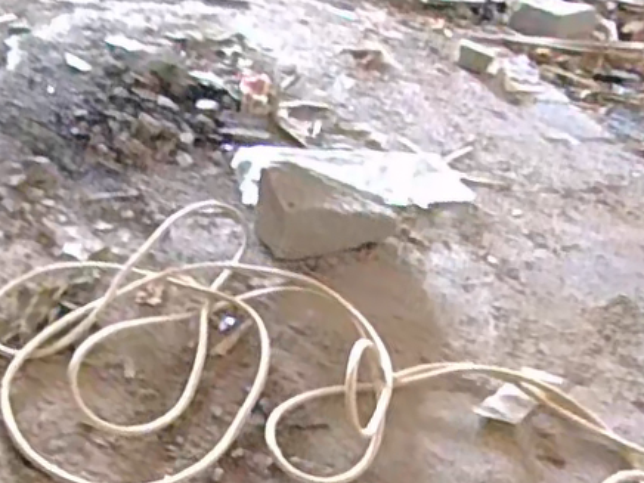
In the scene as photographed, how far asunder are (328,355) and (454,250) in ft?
1.10

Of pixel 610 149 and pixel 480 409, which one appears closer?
pixel 480 409

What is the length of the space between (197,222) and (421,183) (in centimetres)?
41.4

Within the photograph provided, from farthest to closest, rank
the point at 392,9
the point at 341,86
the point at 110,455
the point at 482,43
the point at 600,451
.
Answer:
the point at 392,9 → the point at 482,43 → the point at 341,86 → the point at 600,451 → the point at 110,455

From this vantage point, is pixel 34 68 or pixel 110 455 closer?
pixel 110 455

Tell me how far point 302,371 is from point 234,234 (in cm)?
30.6

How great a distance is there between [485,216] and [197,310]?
54.4 centimetres

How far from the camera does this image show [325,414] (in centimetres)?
91.0

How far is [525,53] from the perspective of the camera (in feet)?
6.88

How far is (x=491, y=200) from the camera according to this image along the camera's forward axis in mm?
1405

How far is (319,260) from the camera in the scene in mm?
1167

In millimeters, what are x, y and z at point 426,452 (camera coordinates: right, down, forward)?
(112, 227, 887)

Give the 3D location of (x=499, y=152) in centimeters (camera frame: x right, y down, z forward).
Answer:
(34.4, -17.2, 158.2)

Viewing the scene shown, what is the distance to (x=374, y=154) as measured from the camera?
1.47 meters

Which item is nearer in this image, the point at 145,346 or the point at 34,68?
the point at 145,346

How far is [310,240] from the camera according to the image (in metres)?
1.15

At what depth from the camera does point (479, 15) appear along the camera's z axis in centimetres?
239.7

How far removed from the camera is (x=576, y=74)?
205.5 cm

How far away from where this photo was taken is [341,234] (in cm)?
115.8

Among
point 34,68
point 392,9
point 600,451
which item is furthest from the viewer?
point 392,9

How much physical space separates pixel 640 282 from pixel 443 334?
36.1cm

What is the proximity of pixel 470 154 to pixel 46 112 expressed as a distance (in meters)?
0.77

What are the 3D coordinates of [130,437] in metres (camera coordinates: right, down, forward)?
(-0.198, 0.204, 0.856)
